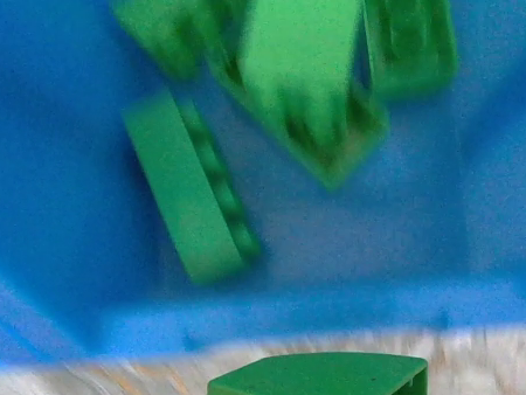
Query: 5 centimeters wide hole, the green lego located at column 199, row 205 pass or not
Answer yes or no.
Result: yes
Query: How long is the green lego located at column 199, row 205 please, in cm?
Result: It's 6.7 centimeters long.
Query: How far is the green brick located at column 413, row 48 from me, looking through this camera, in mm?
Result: Estimated at 169 millimeters.
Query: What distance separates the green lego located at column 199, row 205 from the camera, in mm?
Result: Approximately 157 millimeters.
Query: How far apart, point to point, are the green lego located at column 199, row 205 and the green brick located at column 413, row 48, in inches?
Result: They're about 3.9 inches apart.
